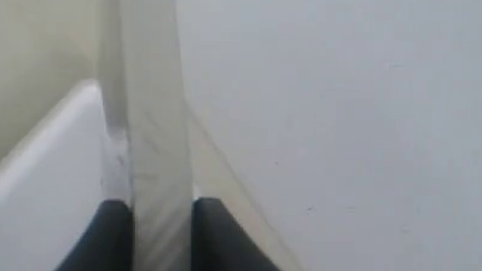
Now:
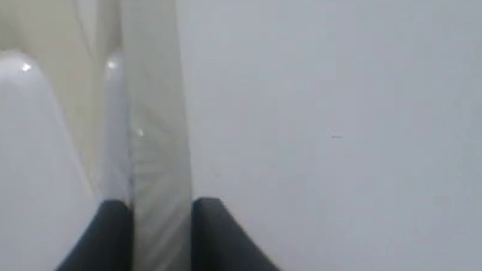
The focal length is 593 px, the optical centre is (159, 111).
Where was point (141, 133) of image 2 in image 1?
moved
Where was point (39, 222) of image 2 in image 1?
hidden
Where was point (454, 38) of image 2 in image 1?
out of view
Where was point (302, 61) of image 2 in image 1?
[344, 8]
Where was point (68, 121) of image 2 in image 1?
hidden
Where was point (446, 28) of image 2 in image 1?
out of view
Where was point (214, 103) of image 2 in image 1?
[270, 63]
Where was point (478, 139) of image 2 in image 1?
out of view
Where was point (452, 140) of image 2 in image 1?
out of view
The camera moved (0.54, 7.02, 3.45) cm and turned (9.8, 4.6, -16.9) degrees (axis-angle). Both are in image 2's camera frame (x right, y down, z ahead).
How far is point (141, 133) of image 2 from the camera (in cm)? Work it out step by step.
Match in image 1: it moved, so can't triangulate
Estimated depth ≈ 11.1 cm
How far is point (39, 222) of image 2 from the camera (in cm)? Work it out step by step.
Match in image 1: hidden, so can't triangulate
Estimated depth ≈ 41.1 cm
